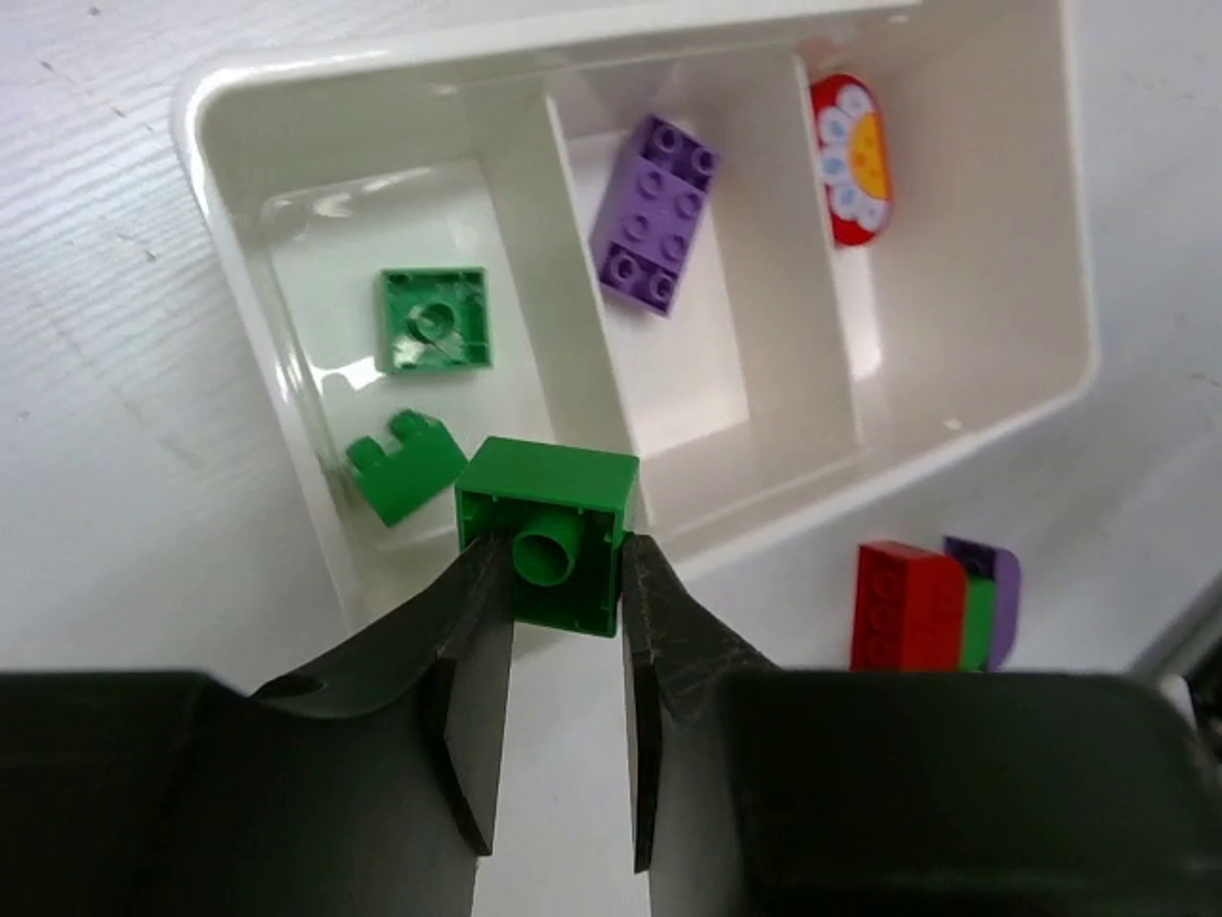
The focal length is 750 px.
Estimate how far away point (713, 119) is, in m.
0.26
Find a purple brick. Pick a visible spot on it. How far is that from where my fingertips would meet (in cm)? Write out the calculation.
Where the fingertips would meet: pixel (569, 550), depth ≈ 14.9 cm
Purple brick: pixel (652, 211), depth ≈ 26.1 cm
Ahead = object depth - fingertip depth = 26.1 - 14.9 = 11.2 cm
Right of the fingertips ≈ 2.5 cm
Down from the fingertips ≈ -10.6 cm
Straight-line distance = √(ahead² + right² + down²) = √(11.2² + 2.5² + (-10.6)²) = 15.6 cm
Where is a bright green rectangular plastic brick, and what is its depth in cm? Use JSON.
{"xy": [562, 497], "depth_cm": 13.4}
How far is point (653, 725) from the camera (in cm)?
6.5
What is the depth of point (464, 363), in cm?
24.1
